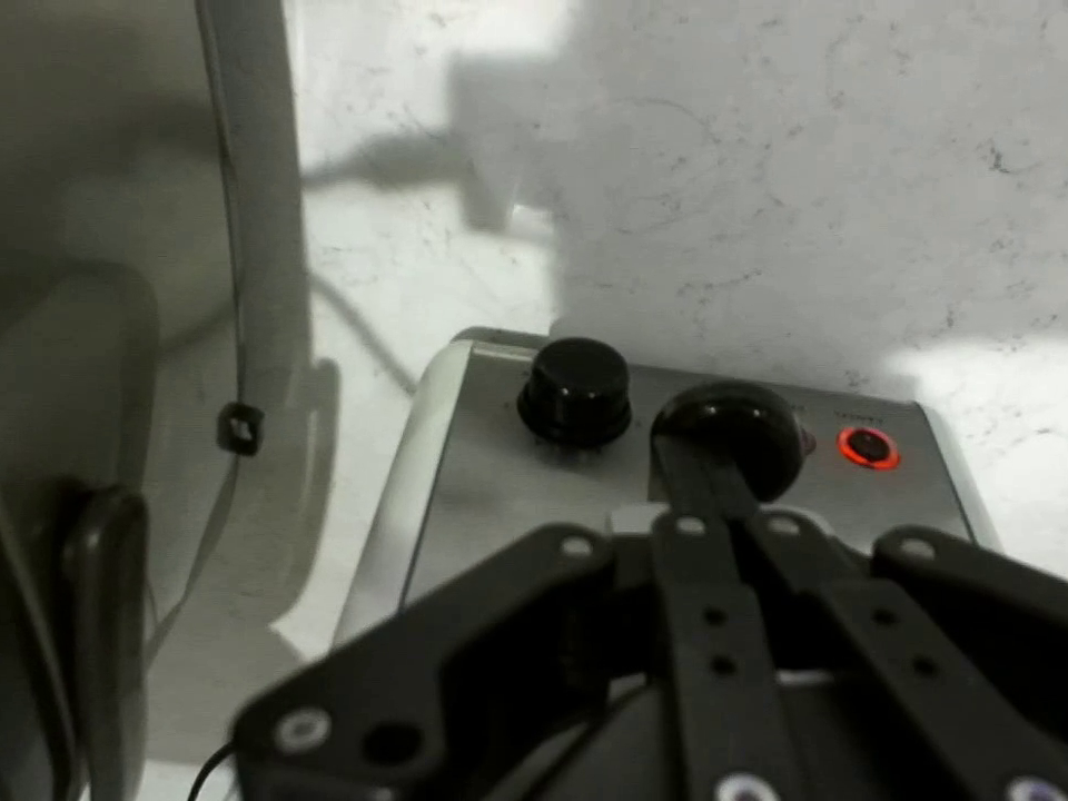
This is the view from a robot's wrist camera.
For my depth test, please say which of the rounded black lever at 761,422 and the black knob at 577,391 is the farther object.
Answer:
black knob
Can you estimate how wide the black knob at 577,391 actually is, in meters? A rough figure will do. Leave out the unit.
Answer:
0.03
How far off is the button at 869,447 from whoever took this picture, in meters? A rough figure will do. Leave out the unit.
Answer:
0.21
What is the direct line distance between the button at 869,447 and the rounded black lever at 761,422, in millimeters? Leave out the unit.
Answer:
64
